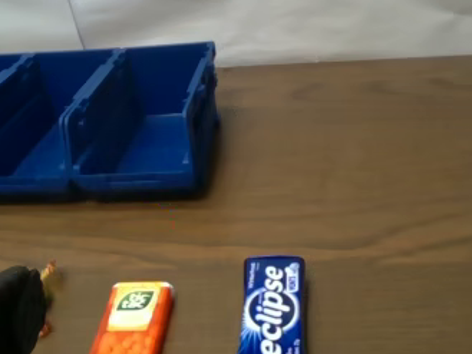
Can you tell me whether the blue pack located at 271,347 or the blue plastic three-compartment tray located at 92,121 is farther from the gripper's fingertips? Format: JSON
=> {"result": "blue plastic three-compartment tray"}
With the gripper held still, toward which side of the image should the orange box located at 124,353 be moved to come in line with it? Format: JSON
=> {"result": "right"}
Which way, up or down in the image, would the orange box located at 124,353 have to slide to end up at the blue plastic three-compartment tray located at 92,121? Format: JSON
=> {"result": "up"}
